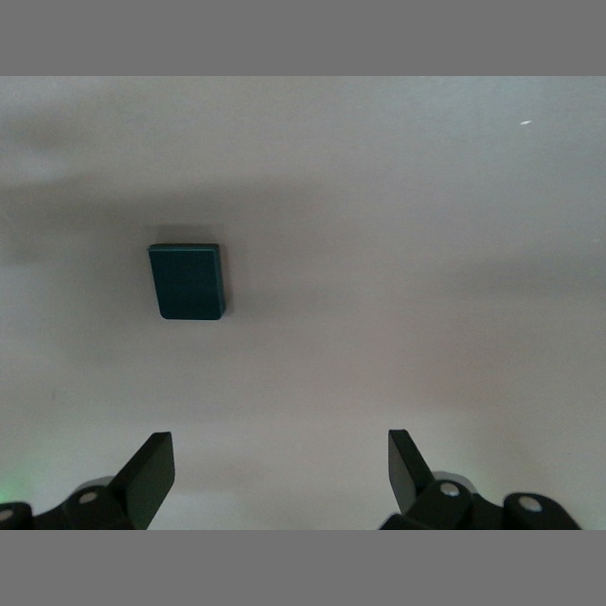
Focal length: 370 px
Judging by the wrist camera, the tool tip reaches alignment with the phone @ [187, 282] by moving up.
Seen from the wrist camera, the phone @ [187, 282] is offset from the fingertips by 11.0 cm to the left.
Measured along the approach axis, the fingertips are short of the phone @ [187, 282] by 23.0 cm.
